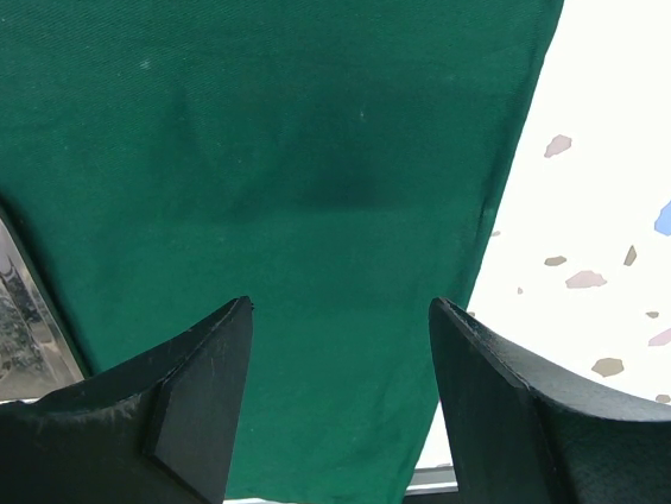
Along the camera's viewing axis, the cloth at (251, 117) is 160 mm out.
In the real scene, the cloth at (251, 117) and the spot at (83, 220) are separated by 78 mm, point to point.
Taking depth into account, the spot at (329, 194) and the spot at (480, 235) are 67 mm apart.
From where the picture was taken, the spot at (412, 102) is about 161 mm away.
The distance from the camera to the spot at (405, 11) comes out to 144 mm.
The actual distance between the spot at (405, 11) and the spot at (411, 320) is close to 134 mm.
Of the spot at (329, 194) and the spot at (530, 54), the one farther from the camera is the spot at (329, 194).
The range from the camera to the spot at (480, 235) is 196 mm.
